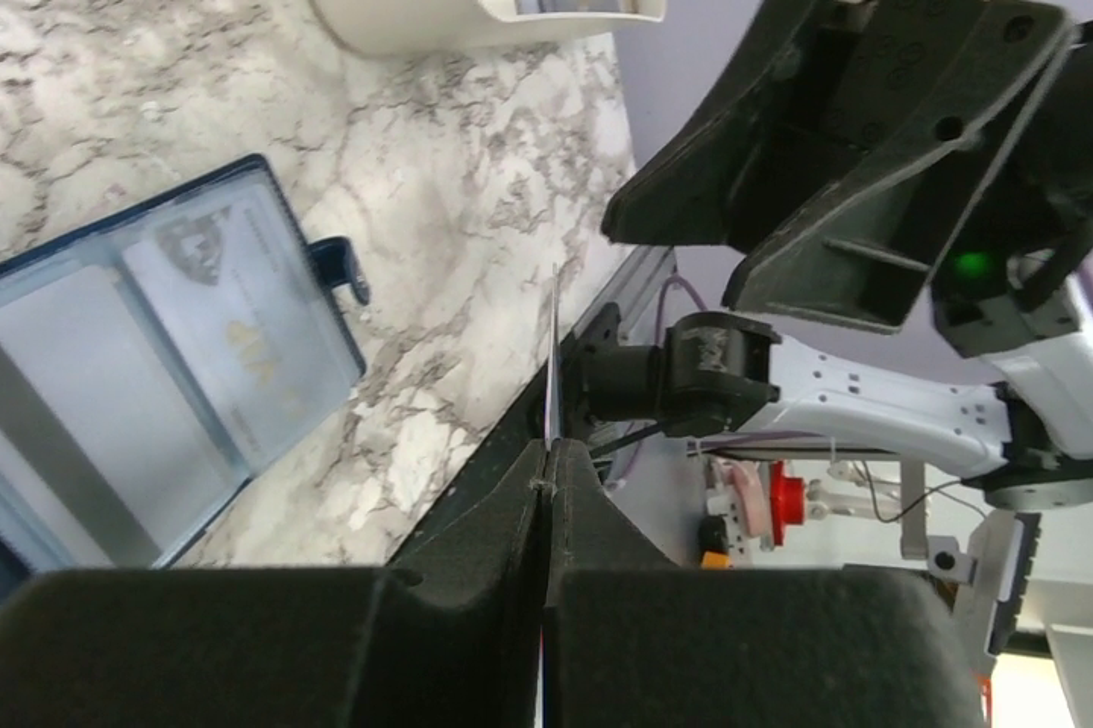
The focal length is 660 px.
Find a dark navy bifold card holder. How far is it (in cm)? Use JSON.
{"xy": [149, 357], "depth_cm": 20.5}
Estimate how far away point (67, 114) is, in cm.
19.4
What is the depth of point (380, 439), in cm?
32.2
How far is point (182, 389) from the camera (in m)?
0.21
